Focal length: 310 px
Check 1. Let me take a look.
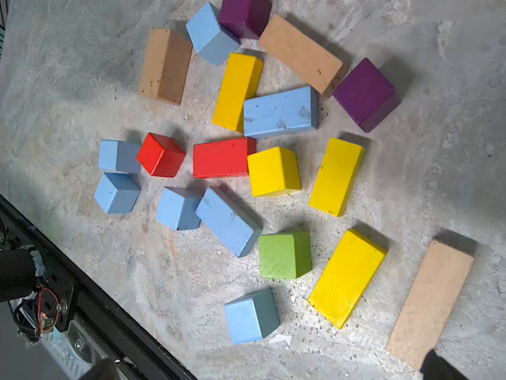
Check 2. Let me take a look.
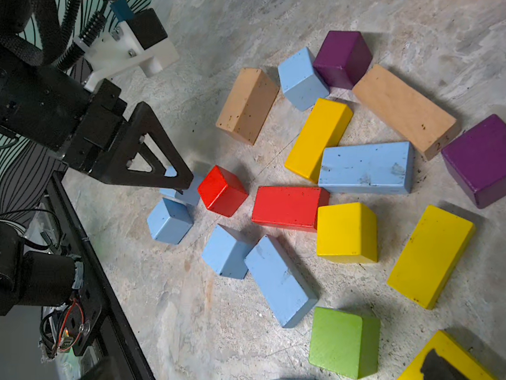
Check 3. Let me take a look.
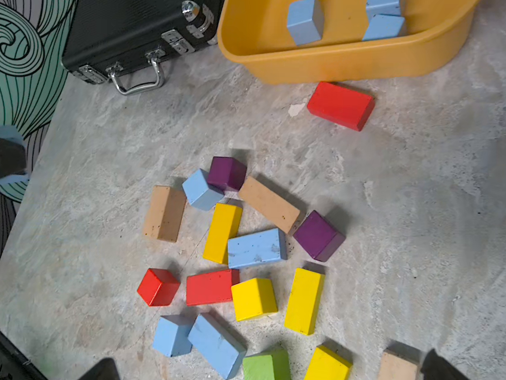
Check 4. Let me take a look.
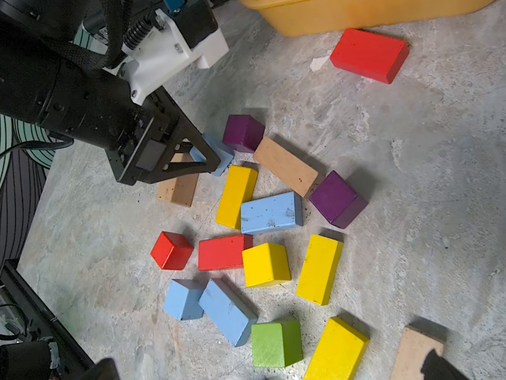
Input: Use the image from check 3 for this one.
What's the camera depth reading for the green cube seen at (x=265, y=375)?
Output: 0.25 m
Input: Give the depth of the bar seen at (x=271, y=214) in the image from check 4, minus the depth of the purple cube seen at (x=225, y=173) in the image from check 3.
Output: -0.05 m
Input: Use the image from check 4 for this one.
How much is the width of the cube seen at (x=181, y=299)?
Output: 0.03 m
